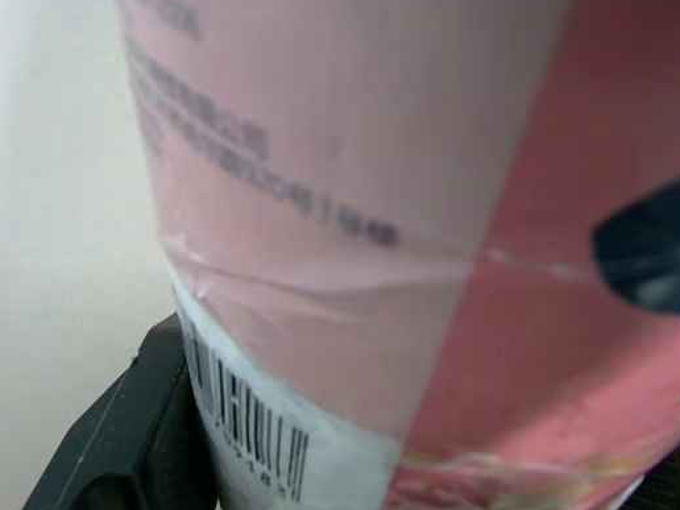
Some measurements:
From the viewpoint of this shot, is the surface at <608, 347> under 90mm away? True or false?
true
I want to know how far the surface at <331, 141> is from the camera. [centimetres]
about 4.6cm
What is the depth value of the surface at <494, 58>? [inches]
about 1.6in
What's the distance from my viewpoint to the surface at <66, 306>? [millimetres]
about 113mm
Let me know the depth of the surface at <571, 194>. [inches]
about 1.7in
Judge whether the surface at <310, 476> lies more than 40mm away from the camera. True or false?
true
